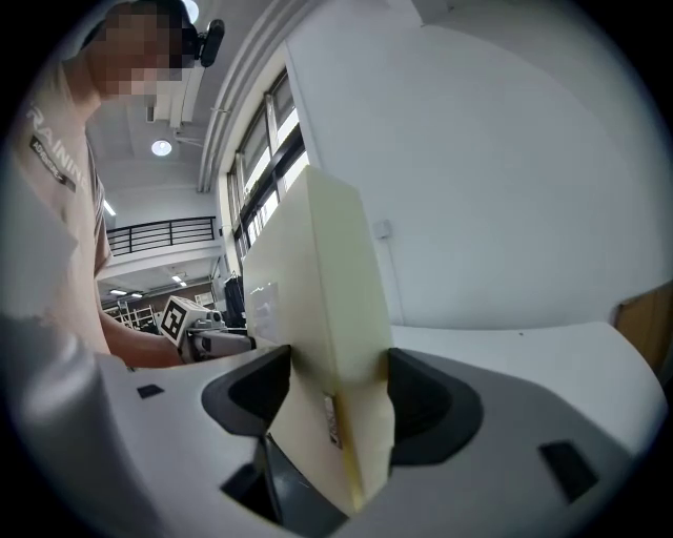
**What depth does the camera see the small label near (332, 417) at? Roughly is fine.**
7 cm

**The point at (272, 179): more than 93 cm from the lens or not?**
yep

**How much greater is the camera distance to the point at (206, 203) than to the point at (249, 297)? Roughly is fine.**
391 cm

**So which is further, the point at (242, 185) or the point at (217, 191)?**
the point at (217, 191)

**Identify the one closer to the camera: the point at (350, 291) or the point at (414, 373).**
the point at (414, 373)

